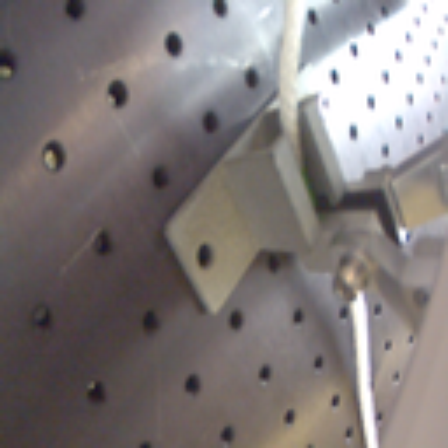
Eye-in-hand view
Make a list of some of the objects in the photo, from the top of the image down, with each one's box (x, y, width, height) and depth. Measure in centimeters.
white rod: [280, 0, 24, 164], 11.5 cm
gray metal bracket: [168, 108, 150, 204], 12.2 cm

